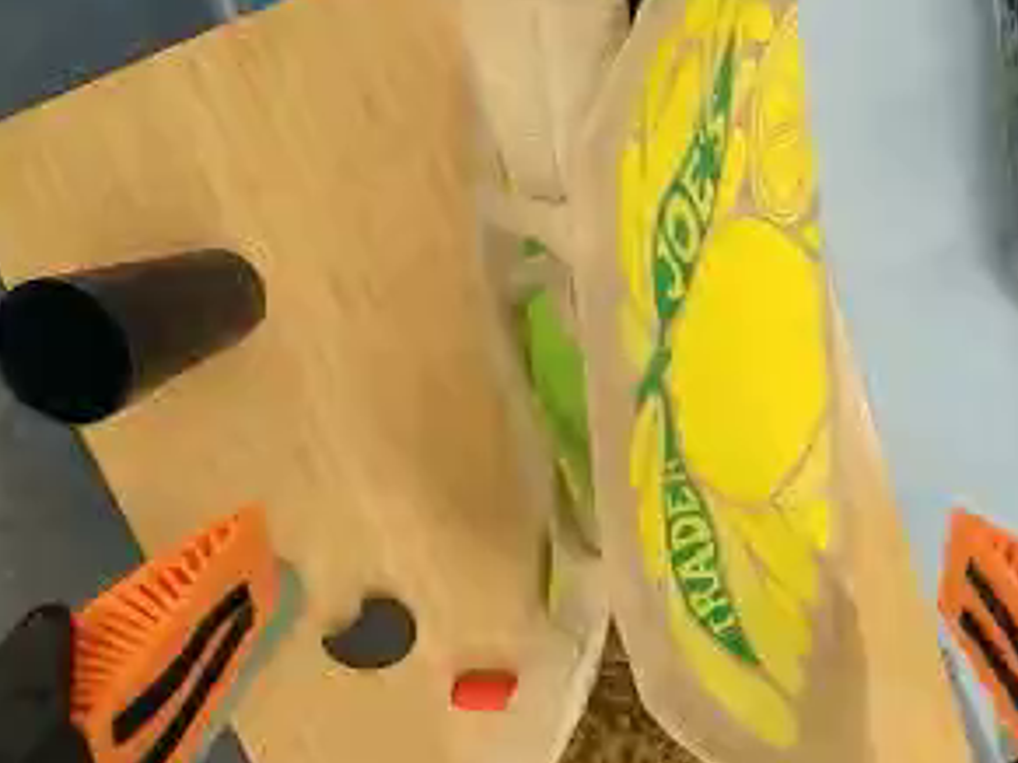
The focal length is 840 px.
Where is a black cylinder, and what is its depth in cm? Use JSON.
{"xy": [89, 344], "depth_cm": 54.0}
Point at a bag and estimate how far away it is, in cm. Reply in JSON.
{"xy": [732, 635], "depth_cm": 40.6}
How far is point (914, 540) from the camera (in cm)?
138.6
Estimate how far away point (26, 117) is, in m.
0.620
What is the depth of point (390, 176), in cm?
59.6
